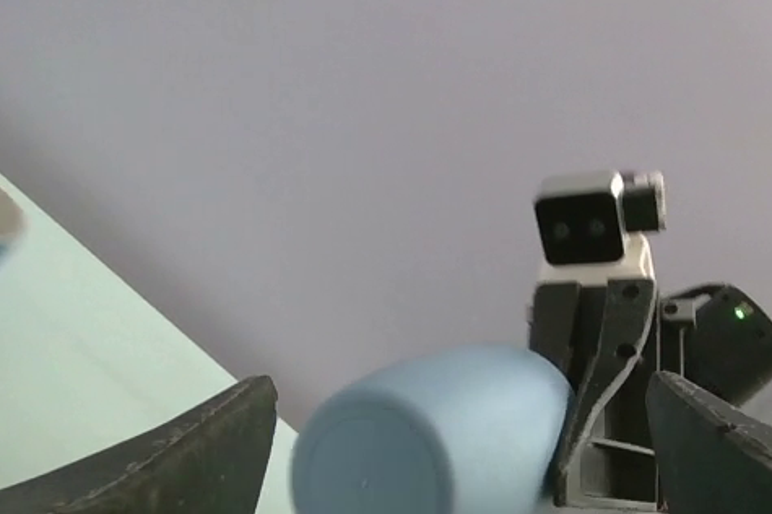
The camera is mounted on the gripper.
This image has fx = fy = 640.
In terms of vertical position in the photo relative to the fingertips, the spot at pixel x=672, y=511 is further down.
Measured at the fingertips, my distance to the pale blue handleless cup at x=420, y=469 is 3.1 cm.
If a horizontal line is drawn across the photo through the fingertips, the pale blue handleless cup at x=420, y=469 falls below it.
